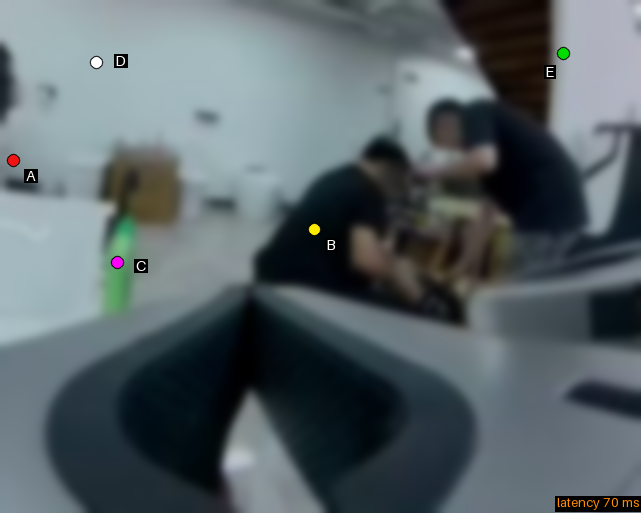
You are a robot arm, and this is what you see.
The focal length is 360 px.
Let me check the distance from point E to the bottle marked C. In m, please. 2.99
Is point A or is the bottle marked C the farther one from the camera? point A
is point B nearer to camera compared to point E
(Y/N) Y.
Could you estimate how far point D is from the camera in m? 2.57
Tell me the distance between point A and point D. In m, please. 1.27
